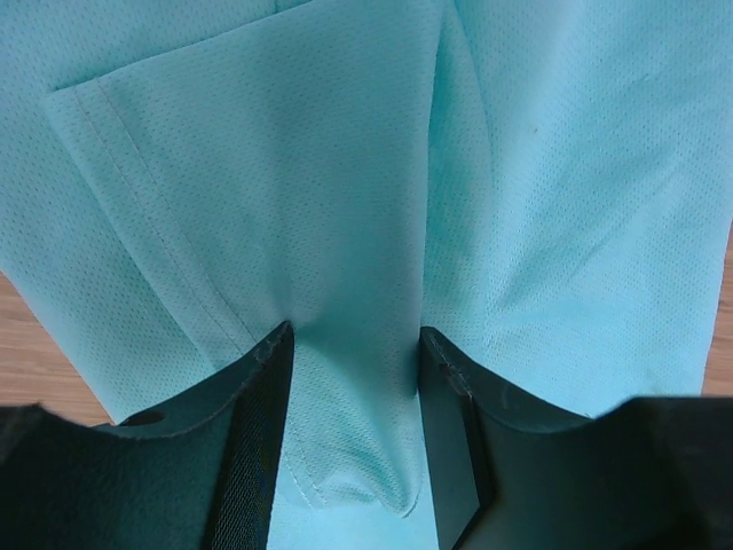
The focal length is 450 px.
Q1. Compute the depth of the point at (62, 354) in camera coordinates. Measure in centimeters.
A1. 14.3 centimeters

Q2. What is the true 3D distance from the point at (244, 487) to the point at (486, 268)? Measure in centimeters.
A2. 9.5 centimeters

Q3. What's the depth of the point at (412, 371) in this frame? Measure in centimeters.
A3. 14.9 centimeters

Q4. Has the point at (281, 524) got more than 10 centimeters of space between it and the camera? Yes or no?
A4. yes

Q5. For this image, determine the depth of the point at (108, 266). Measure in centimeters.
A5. 12.9 centimeters

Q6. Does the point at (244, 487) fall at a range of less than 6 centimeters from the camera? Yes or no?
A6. no

